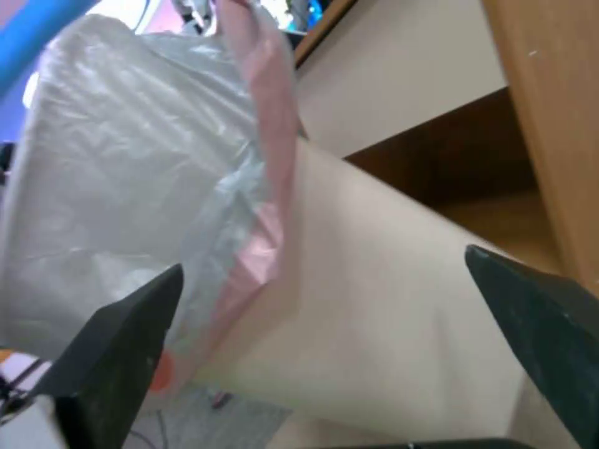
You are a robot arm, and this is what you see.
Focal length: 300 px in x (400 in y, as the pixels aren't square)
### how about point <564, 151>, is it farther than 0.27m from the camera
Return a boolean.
True

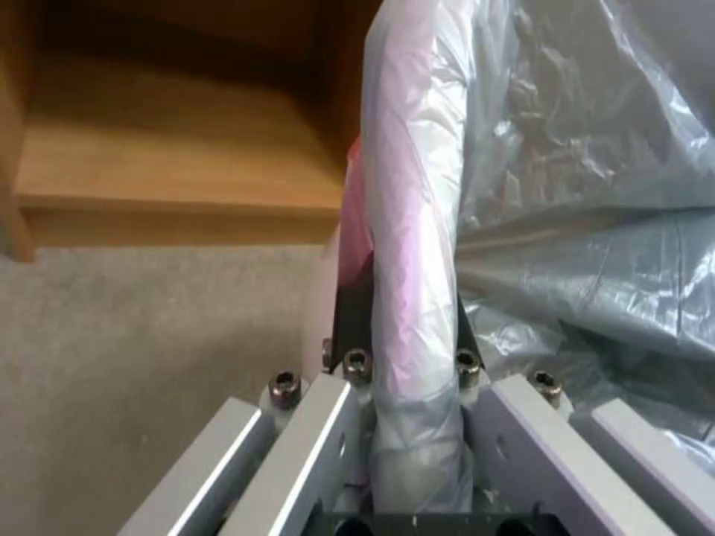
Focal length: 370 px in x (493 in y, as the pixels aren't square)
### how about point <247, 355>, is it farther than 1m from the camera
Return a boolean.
False

